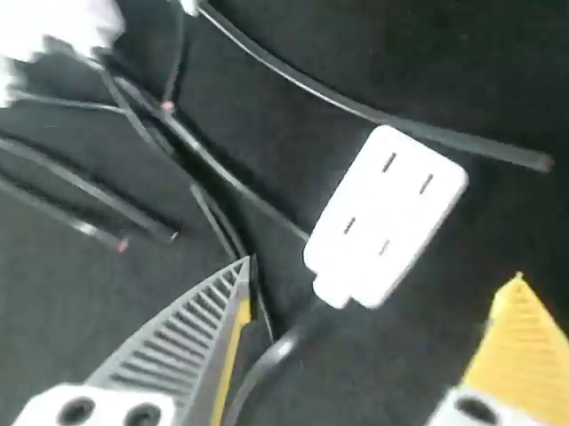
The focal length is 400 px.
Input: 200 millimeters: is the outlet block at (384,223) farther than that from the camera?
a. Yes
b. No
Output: b.
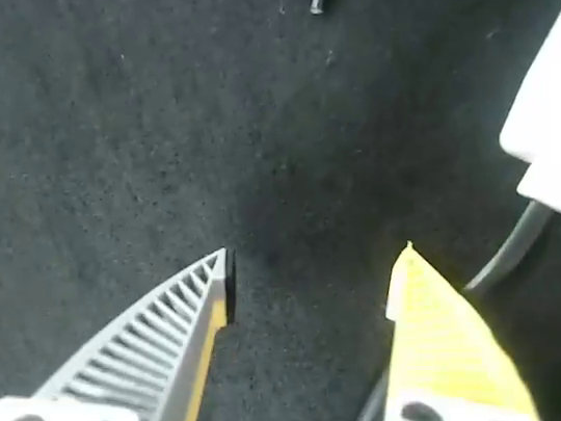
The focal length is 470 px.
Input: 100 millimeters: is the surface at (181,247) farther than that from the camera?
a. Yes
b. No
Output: a.
